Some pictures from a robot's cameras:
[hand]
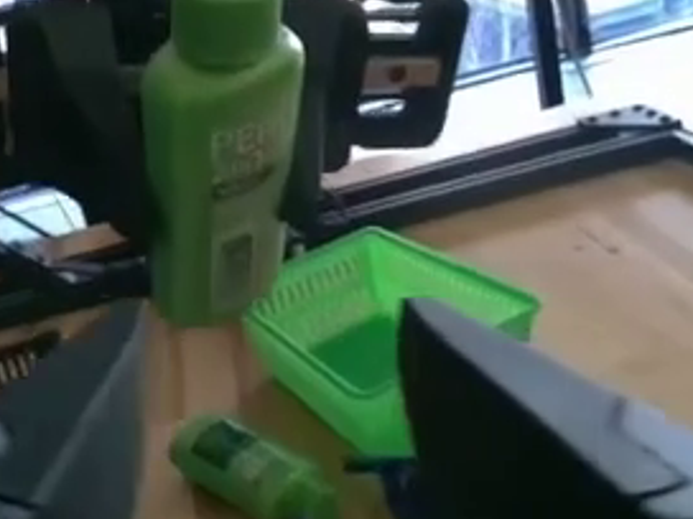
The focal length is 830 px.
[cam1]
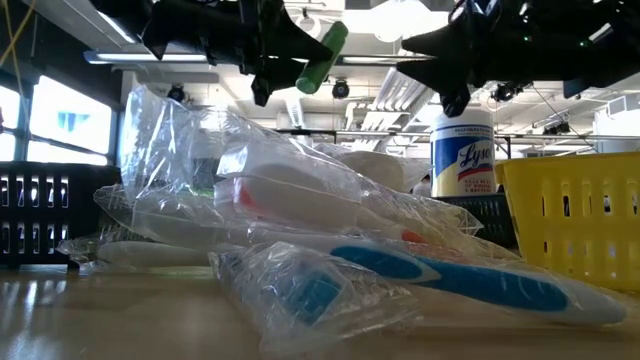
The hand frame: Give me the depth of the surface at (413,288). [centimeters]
Depth: 51.4 cm.
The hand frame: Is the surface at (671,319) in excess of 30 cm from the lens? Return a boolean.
True
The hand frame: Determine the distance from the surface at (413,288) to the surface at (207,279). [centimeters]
About 32.1 cm.
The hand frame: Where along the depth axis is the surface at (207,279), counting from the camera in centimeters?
I'd say 20.1 cm.
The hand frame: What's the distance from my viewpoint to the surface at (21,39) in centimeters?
It's 21.9 cm away.
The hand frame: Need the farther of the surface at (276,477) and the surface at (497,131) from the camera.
The surface at (497,131) lies farther out.
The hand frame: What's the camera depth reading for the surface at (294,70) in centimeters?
Close to 17.6 cm.
